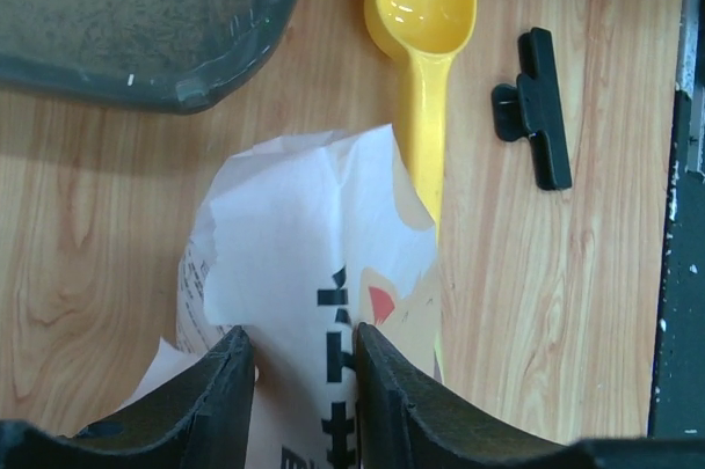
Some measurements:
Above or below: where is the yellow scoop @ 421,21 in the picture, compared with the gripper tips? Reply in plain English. The yellow scoop @ 421,21 appears above the gripper tips in the picture.
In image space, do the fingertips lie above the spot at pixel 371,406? Yes.
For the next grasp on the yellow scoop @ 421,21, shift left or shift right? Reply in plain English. It's right for the yellow scoop @ 421,21.
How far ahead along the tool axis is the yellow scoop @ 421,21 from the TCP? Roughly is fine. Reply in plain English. Close to 19 cm.
